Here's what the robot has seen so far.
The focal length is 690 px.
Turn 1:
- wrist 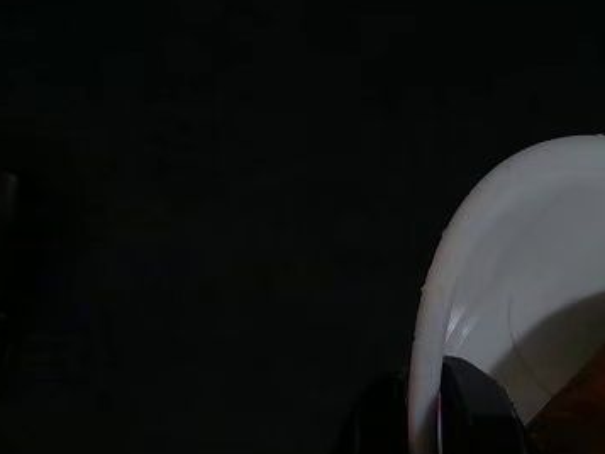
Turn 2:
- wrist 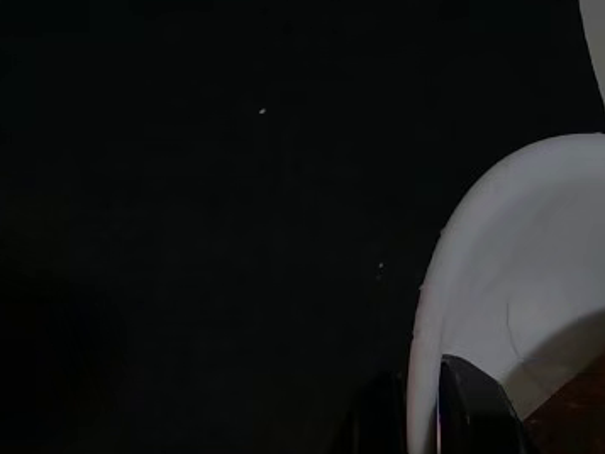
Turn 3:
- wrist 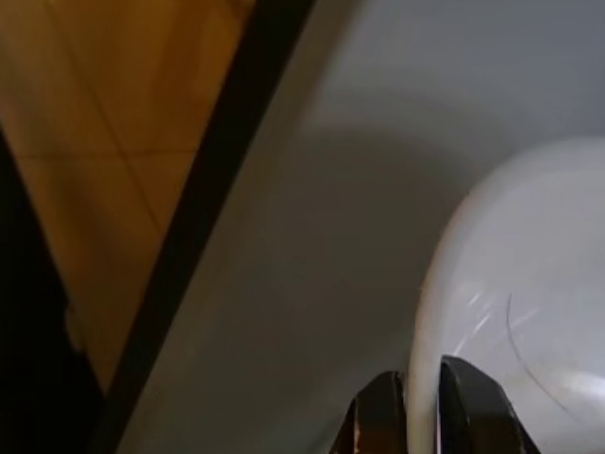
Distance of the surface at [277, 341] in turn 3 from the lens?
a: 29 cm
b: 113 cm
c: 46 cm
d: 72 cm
a
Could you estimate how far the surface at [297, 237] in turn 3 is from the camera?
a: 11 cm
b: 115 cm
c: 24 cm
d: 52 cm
c
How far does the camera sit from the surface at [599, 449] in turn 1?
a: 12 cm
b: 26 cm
a
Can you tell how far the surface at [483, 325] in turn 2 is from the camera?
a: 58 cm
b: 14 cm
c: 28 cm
b
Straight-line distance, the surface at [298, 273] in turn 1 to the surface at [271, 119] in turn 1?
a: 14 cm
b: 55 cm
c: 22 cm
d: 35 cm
a
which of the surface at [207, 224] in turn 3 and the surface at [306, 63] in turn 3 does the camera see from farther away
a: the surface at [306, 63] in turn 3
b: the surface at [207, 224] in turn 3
b
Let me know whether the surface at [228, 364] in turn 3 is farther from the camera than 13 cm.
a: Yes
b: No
a
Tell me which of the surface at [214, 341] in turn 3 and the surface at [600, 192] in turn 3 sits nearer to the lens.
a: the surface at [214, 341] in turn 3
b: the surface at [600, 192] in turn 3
b
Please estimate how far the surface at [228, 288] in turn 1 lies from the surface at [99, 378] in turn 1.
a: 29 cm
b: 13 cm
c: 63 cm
b
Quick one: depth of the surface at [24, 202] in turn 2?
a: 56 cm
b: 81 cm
a
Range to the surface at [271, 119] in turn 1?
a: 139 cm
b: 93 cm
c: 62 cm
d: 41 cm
c
